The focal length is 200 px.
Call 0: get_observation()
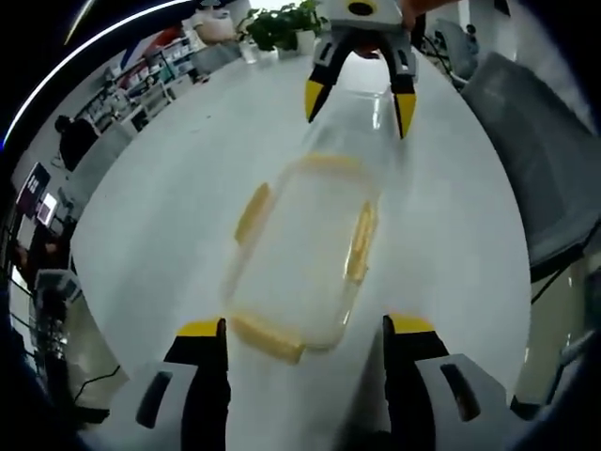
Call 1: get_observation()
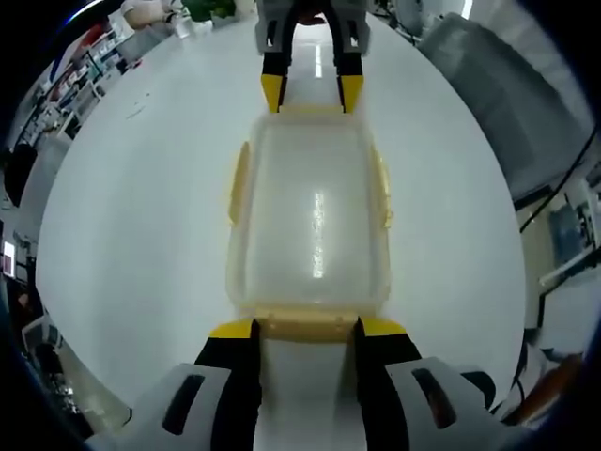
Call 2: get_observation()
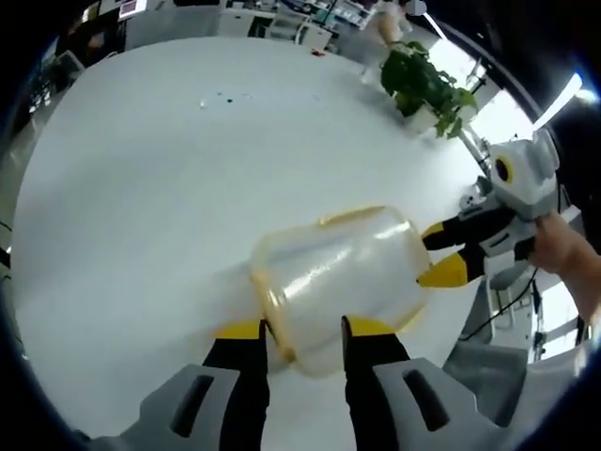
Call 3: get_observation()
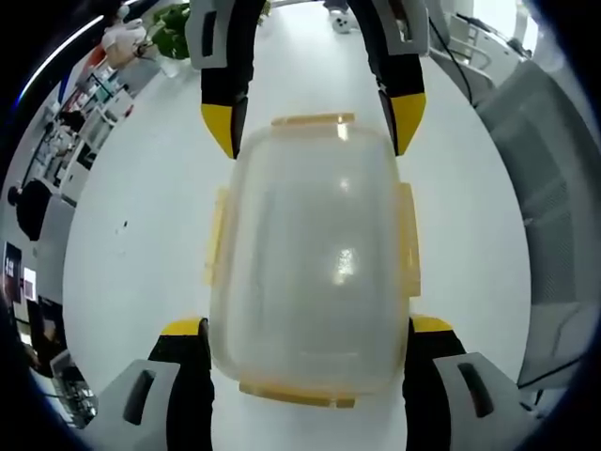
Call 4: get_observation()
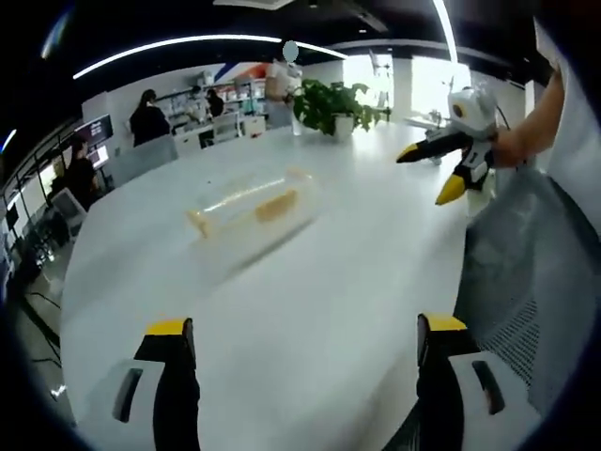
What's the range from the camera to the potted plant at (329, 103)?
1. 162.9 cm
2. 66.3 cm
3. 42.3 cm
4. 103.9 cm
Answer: 2.
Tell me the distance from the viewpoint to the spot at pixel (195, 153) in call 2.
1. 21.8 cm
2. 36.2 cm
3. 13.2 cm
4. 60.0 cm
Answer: 1.
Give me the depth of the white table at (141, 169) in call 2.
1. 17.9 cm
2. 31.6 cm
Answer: 1.
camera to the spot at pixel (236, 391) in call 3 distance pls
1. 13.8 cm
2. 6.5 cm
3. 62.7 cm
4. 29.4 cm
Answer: 1.
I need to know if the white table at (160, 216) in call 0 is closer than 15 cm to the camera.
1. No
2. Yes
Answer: 1.
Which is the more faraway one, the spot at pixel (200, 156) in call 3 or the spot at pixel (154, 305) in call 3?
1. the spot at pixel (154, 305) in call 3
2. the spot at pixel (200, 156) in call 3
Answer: 2.
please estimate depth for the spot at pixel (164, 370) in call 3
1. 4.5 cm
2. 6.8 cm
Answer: 1.
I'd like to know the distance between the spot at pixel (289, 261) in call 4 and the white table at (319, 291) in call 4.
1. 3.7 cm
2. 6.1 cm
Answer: 2.
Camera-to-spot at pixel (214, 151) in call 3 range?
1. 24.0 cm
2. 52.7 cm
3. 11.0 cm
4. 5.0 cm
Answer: 1.
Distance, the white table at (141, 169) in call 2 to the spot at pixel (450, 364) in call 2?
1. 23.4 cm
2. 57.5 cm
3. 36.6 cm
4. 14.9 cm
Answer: 2.
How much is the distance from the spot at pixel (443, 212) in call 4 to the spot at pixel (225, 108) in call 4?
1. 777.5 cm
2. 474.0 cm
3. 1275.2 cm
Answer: 2.
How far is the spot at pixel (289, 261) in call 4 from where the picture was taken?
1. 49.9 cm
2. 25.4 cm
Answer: 2.
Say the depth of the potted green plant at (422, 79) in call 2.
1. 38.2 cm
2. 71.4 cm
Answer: 1.
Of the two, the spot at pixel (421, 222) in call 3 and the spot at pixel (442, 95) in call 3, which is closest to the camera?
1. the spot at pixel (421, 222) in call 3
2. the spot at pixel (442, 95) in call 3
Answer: 1.
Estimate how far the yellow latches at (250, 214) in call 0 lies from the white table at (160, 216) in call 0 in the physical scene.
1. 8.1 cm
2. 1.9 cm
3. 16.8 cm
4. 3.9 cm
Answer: 3.
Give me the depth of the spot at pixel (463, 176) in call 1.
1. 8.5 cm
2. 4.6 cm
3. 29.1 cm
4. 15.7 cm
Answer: 4.
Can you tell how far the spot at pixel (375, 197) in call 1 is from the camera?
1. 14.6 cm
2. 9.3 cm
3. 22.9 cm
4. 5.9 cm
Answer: 1.
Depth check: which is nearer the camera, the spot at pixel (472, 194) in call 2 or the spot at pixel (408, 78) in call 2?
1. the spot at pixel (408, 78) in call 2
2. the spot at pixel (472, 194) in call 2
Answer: 1.
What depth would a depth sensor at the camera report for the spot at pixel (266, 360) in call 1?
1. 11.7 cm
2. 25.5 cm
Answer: 1.
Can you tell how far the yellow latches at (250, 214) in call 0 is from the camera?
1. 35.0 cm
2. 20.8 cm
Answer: 2.
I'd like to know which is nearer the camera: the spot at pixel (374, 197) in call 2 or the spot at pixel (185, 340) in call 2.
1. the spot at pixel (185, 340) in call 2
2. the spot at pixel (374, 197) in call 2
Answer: 1.
